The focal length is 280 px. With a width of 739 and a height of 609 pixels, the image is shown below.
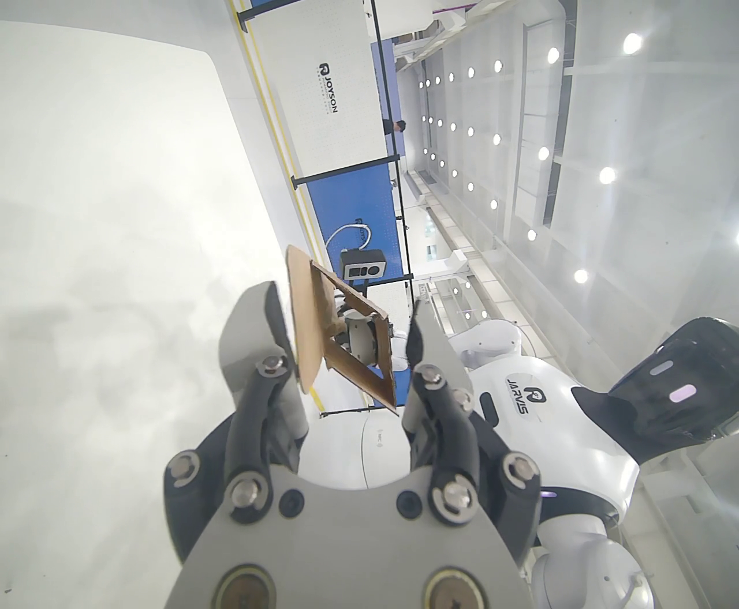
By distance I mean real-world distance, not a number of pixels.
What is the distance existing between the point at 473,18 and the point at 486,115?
174.3cm

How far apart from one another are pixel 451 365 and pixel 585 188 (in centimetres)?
589.0

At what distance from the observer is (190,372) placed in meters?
0.392

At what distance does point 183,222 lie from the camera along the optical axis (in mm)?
418

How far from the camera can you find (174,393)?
0.356m

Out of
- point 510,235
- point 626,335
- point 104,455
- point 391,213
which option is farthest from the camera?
point 510,235

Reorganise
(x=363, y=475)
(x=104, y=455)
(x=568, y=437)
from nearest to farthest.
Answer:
(x=104, y=455) < (x=568, y=437) < (x=363, y=475)

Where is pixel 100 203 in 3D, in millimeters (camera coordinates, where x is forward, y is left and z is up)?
(283, 275, 116)

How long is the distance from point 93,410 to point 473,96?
8083 millimetres

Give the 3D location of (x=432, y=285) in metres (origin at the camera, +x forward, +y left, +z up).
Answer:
(6.983, -2.015, 0.608)

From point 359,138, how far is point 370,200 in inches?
25.41

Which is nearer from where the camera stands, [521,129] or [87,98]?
[87,98]

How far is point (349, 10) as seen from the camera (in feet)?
7.160

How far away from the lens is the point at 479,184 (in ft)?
21.746

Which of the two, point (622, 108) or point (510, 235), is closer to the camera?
point (622, 108)

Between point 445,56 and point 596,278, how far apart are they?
6139 millimetres

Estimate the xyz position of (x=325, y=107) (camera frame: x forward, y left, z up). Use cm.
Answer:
(264.4, 26.7, 199.0)

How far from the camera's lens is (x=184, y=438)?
14.19 inches

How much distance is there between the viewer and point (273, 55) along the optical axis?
240.2cm

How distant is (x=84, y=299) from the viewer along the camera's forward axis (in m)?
0.257

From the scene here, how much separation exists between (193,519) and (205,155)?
0.596 meters

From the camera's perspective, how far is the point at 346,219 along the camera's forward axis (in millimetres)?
3337

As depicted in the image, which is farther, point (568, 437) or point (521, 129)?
point (521, 129)
